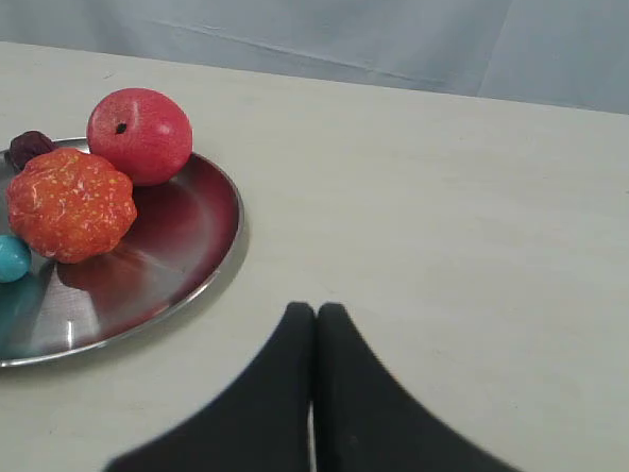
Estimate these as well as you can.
### Where along the depth axis is the beige table seen at (475, 242), counting from the camera?
A) 204cm
B) 443cm
C) 44cm
D) 94cm
C)

### Guess how far the plate seen at (168, 279) is from the lens.
A) 38cm
B) 8cm
C) 23cm
D) 14cm
A)

### i need the depth for the spot at pixel (462, 305)
A) 76cm
B) 38cm
B)

